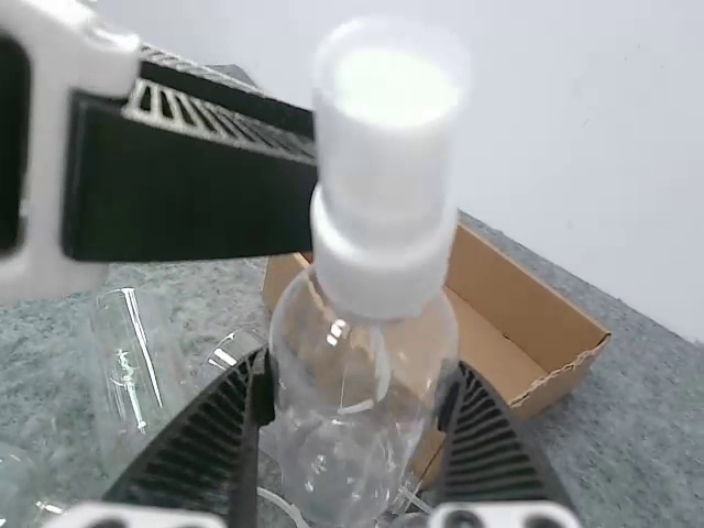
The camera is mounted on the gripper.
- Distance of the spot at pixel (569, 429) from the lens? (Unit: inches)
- around 11.8 in
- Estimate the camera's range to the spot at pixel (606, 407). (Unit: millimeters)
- around 327 mm
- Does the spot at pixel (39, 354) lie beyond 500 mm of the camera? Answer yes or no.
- no
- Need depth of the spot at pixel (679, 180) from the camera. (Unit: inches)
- around 16.0 in
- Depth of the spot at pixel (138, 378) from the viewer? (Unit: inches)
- around 10.1 in
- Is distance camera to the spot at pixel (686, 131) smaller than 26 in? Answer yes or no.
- yes
